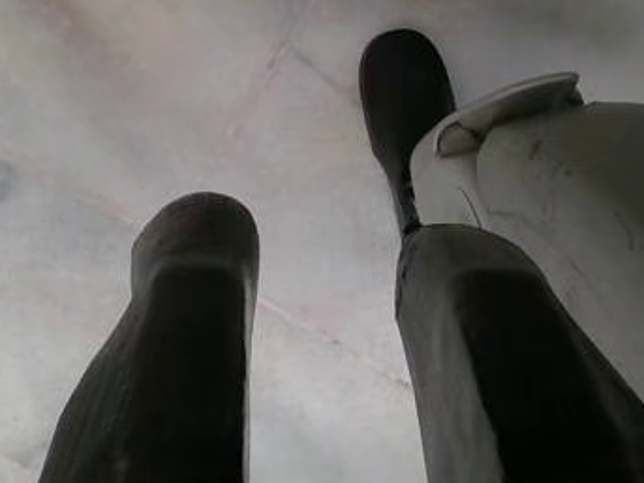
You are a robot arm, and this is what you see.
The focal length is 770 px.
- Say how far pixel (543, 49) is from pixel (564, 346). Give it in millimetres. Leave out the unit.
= 576
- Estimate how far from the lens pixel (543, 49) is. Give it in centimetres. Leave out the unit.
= 60.5
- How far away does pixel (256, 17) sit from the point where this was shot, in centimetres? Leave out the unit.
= 59.9
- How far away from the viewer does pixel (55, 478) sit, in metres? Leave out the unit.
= 0.063
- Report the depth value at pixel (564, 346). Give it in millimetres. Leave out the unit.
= 73
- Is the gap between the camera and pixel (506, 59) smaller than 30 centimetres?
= No.
